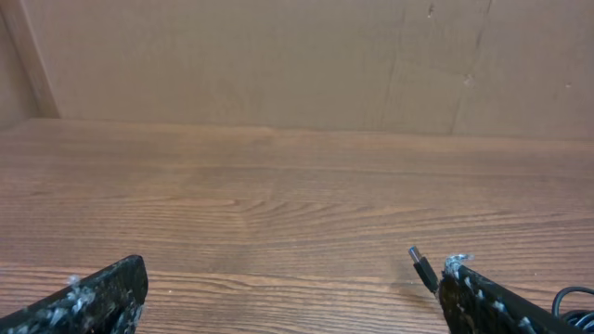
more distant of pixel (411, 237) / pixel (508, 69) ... pixel (508, 69)
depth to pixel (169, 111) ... 598mm
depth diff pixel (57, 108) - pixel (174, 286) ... 321mm
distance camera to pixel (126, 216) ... 364mm
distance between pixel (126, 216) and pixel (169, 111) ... 293mm
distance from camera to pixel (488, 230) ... 361mm
